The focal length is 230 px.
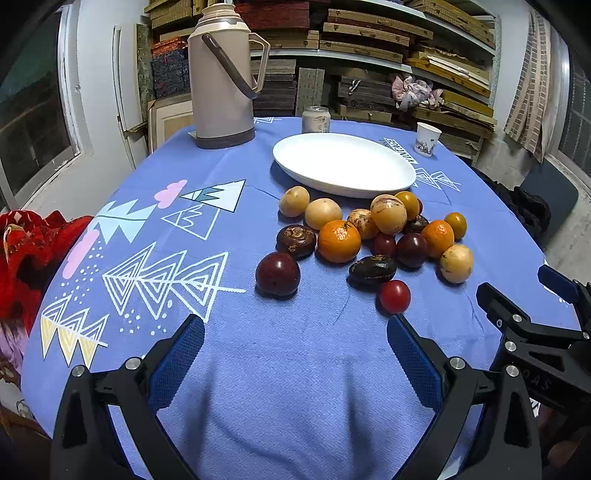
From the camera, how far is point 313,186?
309 mm

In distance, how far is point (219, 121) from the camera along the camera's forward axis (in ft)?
1.446

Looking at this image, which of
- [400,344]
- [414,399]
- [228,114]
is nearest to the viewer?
[400,344]

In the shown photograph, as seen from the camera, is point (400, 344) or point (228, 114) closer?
point (400, 344)

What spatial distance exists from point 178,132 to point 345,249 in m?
0.682

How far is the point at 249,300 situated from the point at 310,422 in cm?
12.1

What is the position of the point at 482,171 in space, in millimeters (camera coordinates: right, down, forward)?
(1516, -649, 1297)

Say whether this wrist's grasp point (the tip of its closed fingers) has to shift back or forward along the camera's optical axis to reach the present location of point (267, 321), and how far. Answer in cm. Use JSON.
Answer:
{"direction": "forward", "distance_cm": 6.1}

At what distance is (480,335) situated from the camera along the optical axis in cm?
16.9

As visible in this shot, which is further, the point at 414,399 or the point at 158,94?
the point at 158,94

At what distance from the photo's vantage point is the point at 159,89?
108.6 cm

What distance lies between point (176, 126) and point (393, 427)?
1.680 metres

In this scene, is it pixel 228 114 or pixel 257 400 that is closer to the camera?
pixel 257 400

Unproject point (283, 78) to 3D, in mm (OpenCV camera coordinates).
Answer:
(-77, -1073, 1114)

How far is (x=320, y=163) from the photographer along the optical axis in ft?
1.300

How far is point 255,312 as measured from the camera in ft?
0.646

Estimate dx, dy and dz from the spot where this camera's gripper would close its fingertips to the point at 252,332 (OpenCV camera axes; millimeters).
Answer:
(-37, 35, 52)

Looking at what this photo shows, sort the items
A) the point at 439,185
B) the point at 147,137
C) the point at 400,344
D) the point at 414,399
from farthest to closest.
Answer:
the point at 147,137 > the point at 439,185 > the point at 414,399 > the point at 400,344

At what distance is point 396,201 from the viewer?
0.218 m

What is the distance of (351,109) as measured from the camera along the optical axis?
1.231m

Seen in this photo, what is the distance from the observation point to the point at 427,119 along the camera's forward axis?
1.101m

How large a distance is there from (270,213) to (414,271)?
197 millimetres

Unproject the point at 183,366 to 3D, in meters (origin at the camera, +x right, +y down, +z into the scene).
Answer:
(-0.050, 0.051, 0.083)

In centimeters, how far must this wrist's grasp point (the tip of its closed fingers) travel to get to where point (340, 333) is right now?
7.5

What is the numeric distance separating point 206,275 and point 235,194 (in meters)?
0.156

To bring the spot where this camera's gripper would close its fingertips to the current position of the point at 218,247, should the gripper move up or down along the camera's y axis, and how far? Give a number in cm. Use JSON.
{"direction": "up", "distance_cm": 3.9}

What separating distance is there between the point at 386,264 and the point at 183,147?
554 millimetres
